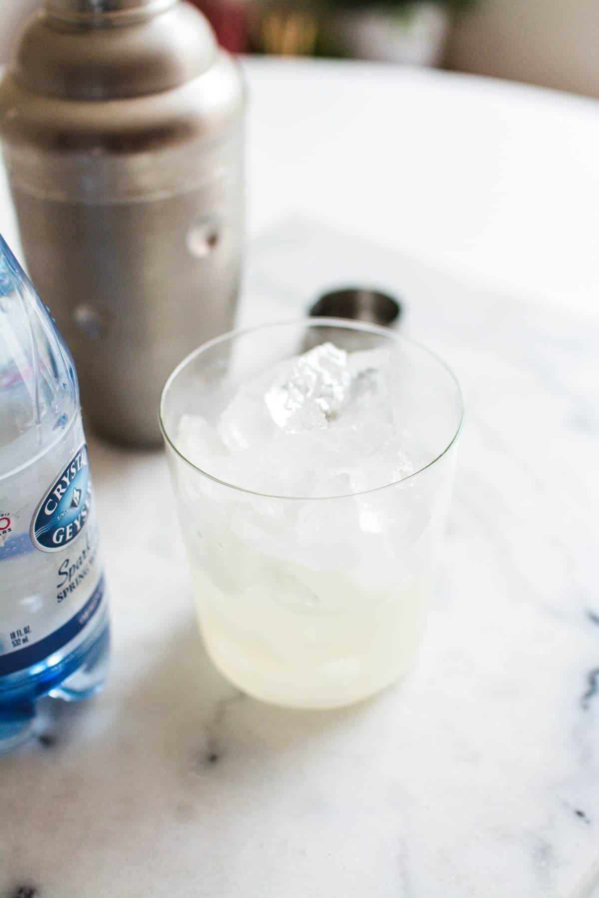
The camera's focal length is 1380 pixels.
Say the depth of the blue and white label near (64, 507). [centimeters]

The depth is 36.9 cm.

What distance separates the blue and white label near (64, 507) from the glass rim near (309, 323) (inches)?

Best guess: 4.1 in.

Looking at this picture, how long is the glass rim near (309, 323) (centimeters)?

Around 9.2 cm long.

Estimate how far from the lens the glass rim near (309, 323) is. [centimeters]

Estimated at 43.0 cm.

